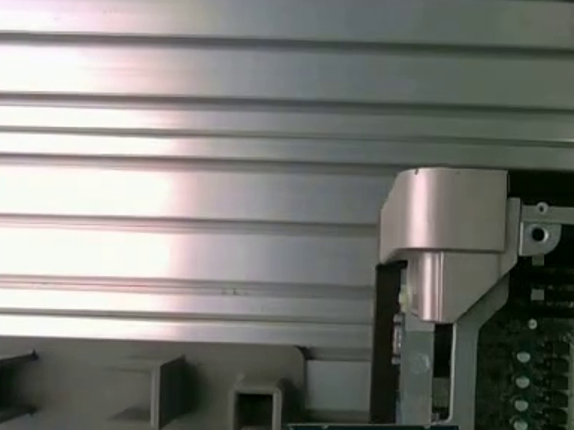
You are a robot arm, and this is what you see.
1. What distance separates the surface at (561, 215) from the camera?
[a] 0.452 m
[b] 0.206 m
b
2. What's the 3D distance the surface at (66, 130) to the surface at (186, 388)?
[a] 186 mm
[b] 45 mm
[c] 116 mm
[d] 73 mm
a
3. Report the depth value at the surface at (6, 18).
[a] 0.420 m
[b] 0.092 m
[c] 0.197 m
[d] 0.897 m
a
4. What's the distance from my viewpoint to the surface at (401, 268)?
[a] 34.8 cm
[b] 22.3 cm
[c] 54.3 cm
a
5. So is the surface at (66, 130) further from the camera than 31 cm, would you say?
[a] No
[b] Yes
b
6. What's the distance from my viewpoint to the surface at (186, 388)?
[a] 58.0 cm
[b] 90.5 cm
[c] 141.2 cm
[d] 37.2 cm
d
